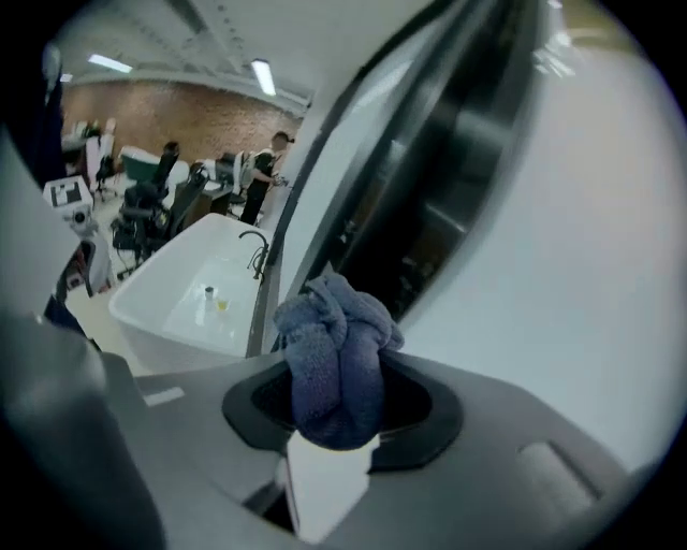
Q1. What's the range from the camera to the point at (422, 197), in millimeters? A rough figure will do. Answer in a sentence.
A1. The point at (422, 197) sits 152 mm from the camera.

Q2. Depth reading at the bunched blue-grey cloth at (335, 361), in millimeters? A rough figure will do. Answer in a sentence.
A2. The camera depth at the bunched blue-grey cloth at (335, 361) is 76 mm.

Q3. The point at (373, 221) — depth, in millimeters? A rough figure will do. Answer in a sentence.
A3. Along the camera's viewing axis, the point at (373, 221) is 171 mm out.

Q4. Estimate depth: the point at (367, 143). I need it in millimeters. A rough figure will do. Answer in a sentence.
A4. Along the camera's viewing axis, the point at (367, 143) is 192 mm out.

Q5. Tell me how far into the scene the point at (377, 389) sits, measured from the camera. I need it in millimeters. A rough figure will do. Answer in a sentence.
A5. The point at (377, 389) has a depth from the camera of 72 mm.

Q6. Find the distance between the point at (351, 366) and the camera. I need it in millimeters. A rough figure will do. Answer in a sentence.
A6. The point at (351, 366) lies at roughly 76 mm from the camera.

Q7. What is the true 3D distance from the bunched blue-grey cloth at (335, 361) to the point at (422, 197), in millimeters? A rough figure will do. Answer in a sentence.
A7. A straight line from the bunched blue-grey cloth at (335, 361) to the point at (422, 197) would be 170 mm long.

